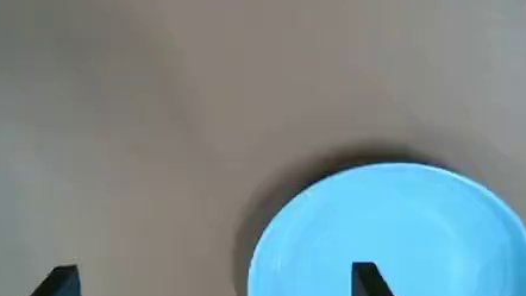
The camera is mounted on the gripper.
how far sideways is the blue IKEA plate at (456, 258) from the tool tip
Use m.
It's 0.160 m to the right.
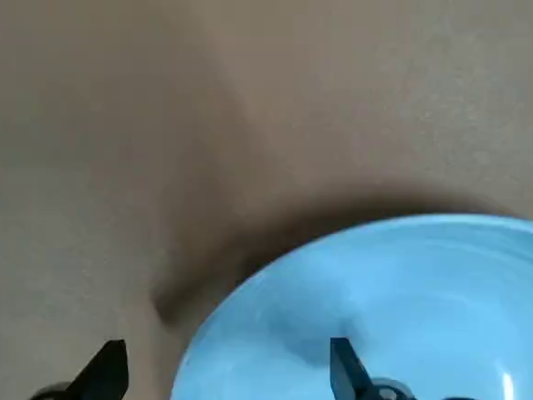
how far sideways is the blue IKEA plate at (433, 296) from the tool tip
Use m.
It's 0.079 m to the right.
